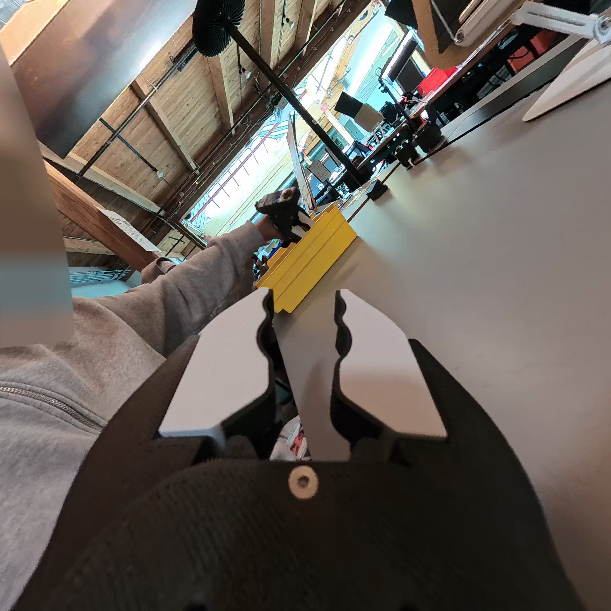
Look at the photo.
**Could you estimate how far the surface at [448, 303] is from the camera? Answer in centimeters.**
22.4

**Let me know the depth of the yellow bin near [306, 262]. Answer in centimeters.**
62.1

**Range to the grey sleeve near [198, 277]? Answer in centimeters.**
56.9

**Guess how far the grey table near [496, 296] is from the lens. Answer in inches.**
7.4

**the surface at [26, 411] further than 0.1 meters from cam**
Yes.

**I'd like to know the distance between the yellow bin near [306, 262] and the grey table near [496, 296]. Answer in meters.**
0.464

